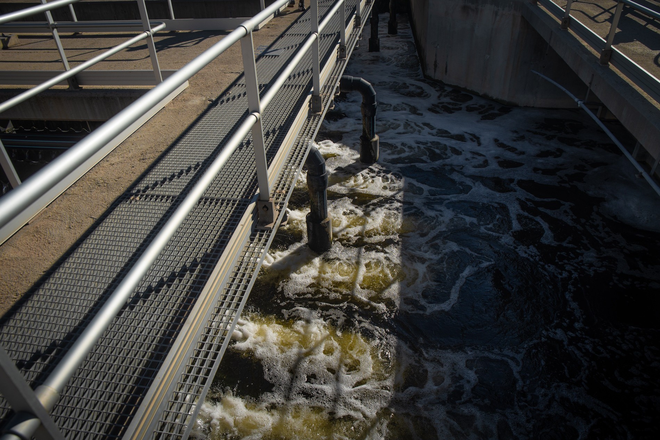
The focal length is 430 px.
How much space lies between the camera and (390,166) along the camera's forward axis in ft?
23.6

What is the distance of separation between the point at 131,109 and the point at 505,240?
5.10 meters

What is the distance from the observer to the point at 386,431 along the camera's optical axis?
337 centimetres

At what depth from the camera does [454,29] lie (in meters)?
9.25

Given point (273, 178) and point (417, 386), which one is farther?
point (417, 386)

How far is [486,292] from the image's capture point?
185 inches

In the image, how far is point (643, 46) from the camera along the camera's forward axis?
4551 mm

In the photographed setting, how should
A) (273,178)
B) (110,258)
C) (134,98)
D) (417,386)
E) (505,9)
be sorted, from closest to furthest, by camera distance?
(110,258)
(273,178)
(417,386)
(134,98)
(505,9)

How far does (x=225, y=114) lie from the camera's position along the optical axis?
3.81 metres

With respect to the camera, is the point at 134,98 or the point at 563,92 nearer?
the point at 134,98

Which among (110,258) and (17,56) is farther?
(17,56)

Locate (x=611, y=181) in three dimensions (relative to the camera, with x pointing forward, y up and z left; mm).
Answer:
(6555, 590, -4272)

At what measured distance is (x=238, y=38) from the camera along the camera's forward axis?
203cm

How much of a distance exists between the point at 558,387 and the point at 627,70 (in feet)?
9.95

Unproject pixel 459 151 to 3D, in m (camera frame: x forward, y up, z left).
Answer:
(7.63, 1.20, -2.29)

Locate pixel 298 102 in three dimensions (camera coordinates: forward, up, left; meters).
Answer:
(3.96, 1.07, 0.28)

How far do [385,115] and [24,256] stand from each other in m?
7.50

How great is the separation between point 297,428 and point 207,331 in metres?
1.84

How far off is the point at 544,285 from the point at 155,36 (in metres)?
6.78

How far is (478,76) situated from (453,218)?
15.1 ft

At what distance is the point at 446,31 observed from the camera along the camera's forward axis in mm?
9500

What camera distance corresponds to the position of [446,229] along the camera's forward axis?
18.7ft

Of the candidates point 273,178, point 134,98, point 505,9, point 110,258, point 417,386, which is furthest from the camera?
point 505,9
